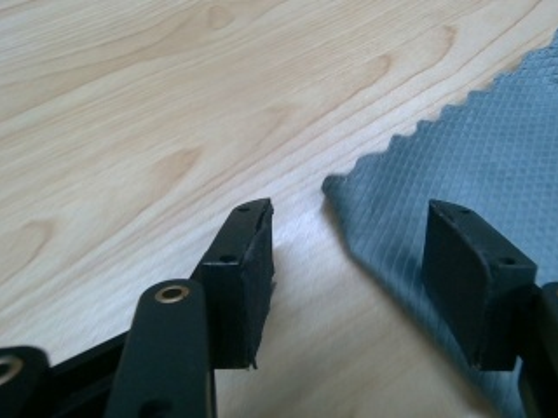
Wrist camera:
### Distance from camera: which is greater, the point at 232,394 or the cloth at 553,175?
The cloth at 553,175

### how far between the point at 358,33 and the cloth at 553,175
9.2 centimeters

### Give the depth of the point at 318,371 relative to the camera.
9.9 centimeters

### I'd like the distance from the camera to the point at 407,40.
15.1 centimeters

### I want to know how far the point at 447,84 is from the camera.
14.0 centimeters

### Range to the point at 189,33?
16.0 centimeters

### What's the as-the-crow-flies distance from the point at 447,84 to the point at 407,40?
2.7 centimeters

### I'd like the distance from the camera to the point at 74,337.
10.8 centimeters

